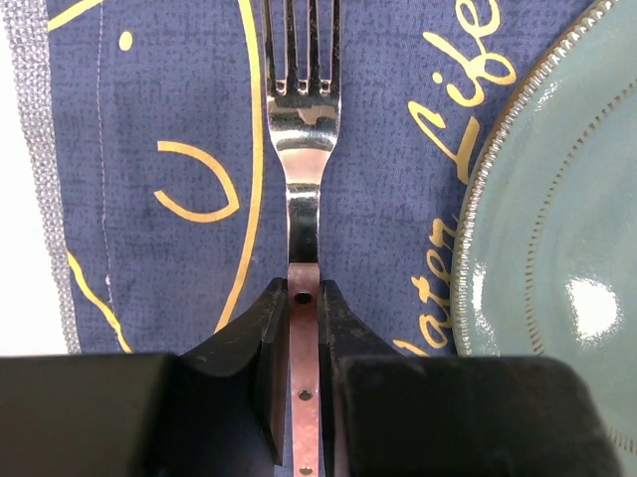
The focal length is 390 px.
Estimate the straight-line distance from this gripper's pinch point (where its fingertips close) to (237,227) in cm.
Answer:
3.6

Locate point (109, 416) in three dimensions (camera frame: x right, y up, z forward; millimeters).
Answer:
(-20, -17, 37)

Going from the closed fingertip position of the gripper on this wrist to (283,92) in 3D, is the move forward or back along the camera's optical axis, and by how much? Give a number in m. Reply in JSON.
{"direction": "back", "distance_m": 0.025}

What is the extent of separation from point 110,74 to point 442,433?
16.4cm

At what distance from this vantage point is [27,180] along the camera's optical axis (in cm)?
16.6

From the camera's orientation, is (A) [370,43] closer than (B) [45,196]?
Yes

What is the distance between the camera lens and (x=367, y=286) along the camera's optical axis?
0.502ft

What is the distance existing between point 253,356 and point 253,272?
73mm

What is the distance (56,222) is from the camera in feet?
0.546

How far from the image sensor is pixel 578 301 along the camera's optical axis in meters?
0.143

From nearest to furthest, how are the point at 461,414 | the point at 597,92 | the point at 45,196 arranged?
the point at 461,414, the point at 597,92, the point at 45,196

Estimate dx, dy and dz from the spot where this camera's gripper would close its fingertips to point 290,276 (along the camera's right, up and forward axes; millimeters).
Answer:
(-5, 5, -16)

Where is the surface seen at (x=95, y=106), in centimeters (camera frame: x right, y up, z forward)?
(-8.7, 5.3, 14.8)

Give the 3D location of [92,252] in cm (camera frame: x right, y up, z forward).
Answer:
(-9.8, -0.4, 16.5)

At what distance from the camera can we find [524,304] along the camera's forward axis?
142 millimetres

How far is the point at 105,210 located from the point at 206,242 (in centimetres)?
4.5

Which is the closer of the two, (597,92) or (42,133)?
(597,92)

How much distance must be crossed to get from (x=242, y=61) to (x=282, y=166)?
0.127 ft

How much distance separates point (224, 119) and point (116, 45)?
48 millimetres

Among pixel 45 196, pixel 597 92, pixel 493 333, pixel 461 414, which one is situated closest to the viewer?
pixel 461 414

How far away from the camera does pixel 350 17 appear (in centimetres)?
12.7

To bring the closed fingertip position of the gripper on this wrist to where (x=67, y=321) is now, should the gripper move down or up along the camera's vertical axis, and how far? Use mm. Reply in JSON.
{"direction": "down", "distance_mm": 20}

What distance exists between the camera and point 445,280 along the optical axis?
0.148 m

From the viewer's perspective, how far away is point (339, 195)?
14.5 cm

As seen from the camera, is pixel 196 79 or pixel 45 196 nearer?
pixel 196 79

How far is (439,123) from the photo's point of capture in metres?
0.134

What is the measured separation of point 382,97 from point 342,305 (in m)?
0.072
